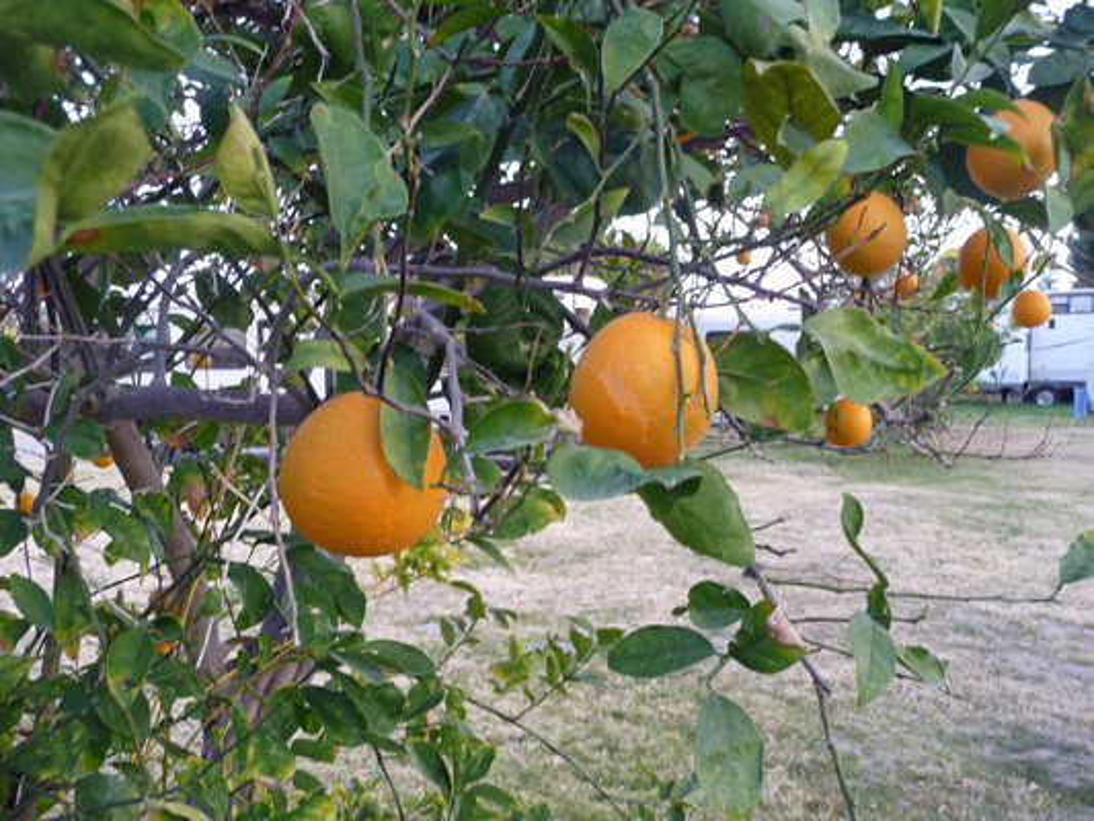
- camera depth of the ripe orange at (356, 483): 0.771 m
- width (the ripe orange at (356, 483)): 0.083 m
